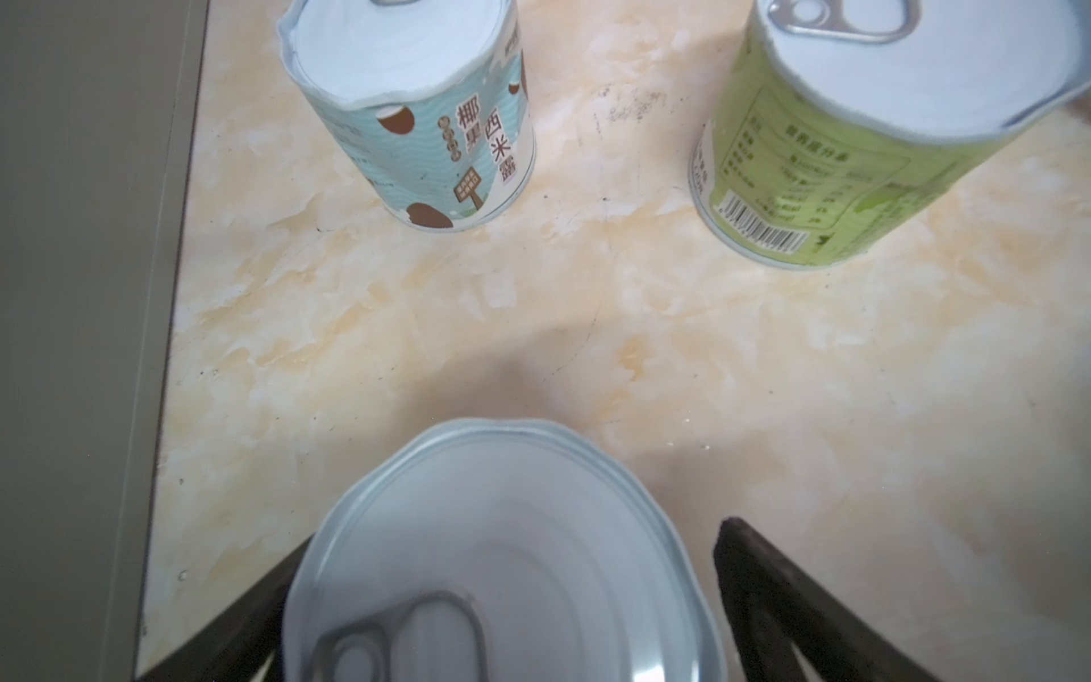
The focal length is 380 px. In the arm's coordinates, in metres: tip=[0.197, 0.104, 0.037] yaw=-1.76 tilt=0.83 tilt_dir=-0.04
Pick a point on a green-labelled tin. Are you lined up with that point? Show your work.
Green-labelled tin: at (820, 162)
Spot straight below the gripper: (526, 541)
Error right in the image ≈ 0.081 m
Error up in the image ≈ 0.086 m
Image right, in the arm's axes = (cos(yaw), sin(yaw)) = (cos(-1.76), sin(-1.76)) = (-0.188, -0.982)
Image up, in the arm's axes = (-sin(yaw), cos(yaw)) = (0.982, -0.188)
Move = error right × image right + error up × image up = 0.081 × (-0.188, -0.982) + 0.086 × (0.982, -0.188) = (0.069, -0.096) m
Goal = tip + move = (0.197, 0.104) + (0.069, -0.096) = (0.266, 0.008) m
Length of the move = √(0.069² + (-0.096)²) = 0.118 m
Lined up (within 0.02 m)? 0.118 ≥ 0.02, so no
